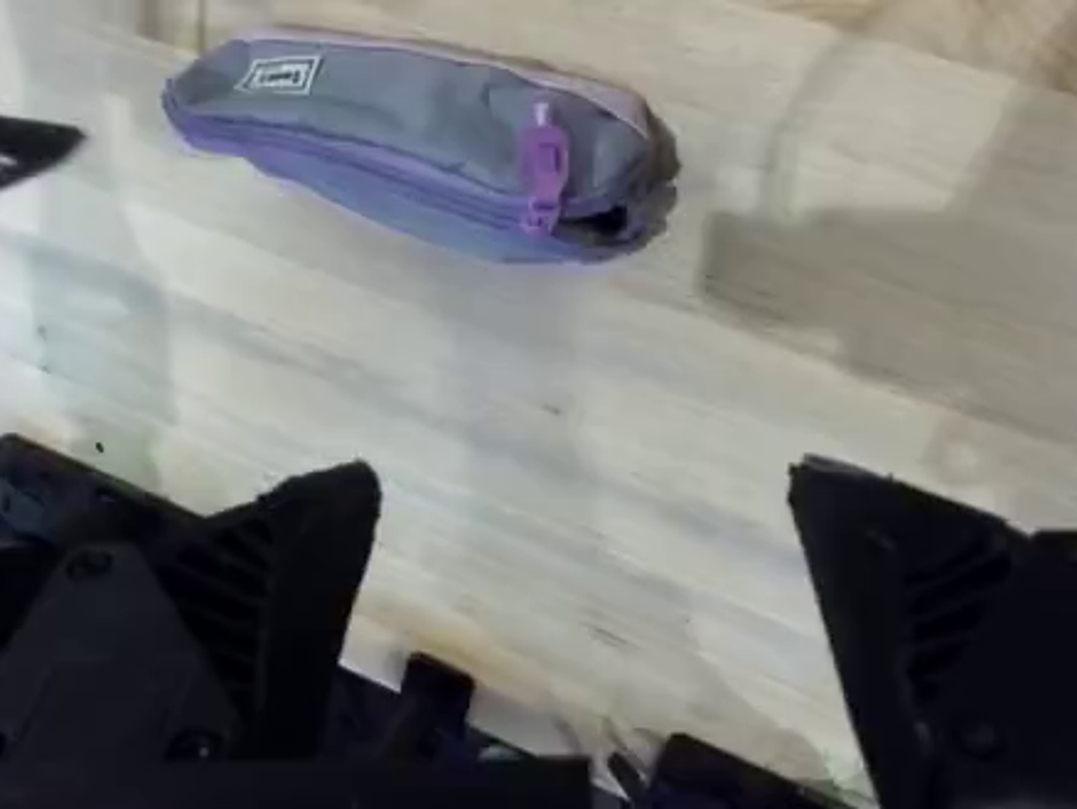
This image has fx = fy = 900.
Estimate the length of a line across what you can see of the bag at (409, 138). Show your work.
Actual span ~ 22.8 cm
Edge pixels: (166, 86), (673, 196)
Span in the image = sqrt((673 - 166)**2 + (196 - 86)**2) = 519 px
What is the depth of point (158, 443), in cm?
58.5
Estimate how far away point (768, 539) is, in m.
0.46
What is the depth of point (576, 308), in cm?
45.2
